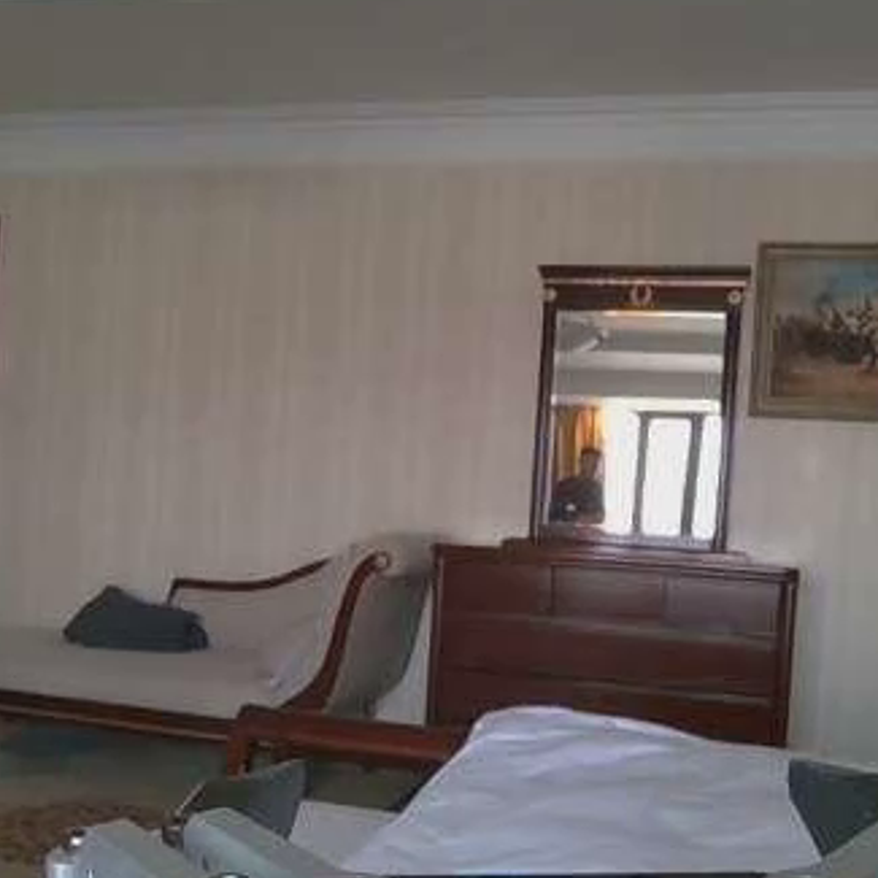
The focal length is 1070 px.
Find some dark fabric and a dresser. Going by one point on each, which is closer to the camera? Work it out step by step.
Dark fabric: at (117, 620), depth ≈ 383.4 cm
Dresser: at (676, 638), depth ≈ 327.1 cm
Comparison: 327.1 < 383.4
Closer to the camera: dresser
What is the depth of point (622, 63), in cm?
342.5
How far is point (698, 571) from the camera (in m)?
3.259
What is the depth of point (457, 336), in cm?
389.9
